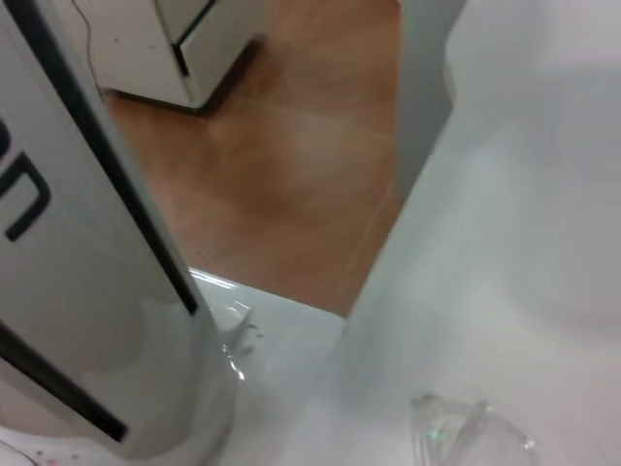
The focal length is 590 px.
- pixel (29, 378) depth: 17.6 inches
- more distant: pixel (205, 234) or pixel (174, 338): pixel (205, 234)
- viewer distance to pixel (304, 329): 31.3 inches
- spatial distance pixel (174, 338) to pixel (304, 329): 8.7 inches
